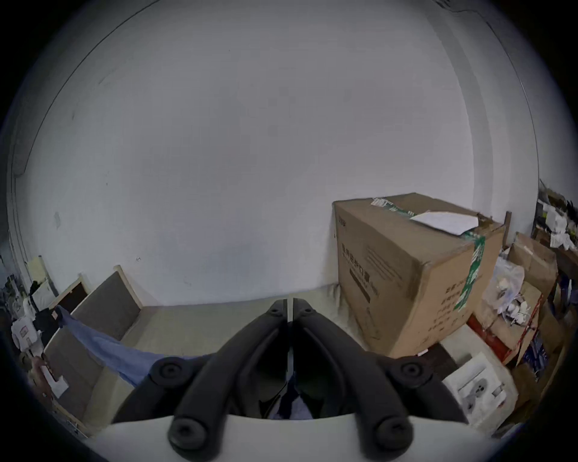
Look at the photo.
Find the depth of the spot at pixel <410, 270>. Answer in a sentence.
=> From the viewpoint of this photo, the spot at pixel <410, 270> is 31 cm away.
Taking depth into account, what's the distance between the spot at pixel <340, 299> and the spot at pixel <311, 184>? Answer in a sentence.
=> The estimated distance from the spot at pixel <311, 184> to the spot at pixel <340, 299> is 62 cm.
Please report the distance between the lens and the spot at pixel <391, 328>. Answer in a sentence.
=> Along the camera's viewing axis, the spot at pixel <391, 328> is 40 cm out.
